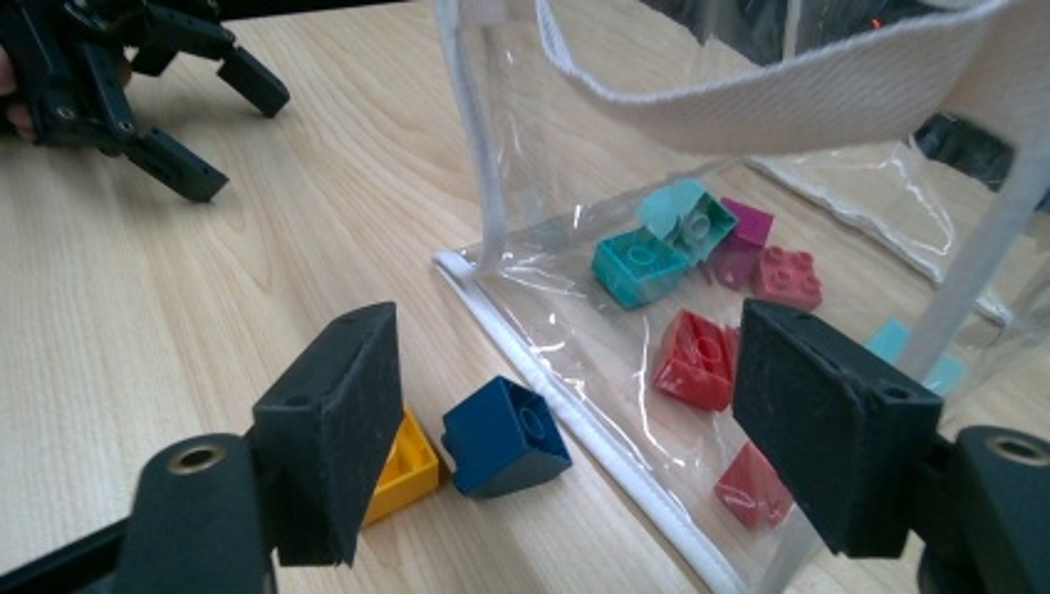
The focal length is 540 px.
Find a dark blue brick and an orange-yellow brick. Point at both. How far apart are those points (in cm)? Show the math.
Dark blue brick: at (503, 436), depth ≈ 18.2 cm
Orange-yellow brick: at (407, 471), depth ≈ 18.2 cm
Offset across the image ≈ 3.5 cm
Depth offset = 18.2 - 18.2 = 0.0 cm
Straight-line distance = √(offset across the image² + depth offset²) = √(3.5² + 0.0²) = 3.5 cm
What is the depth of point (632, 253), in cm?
26.6
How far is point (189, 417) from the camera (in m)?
0.203
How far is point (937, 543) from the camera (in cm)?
6.3
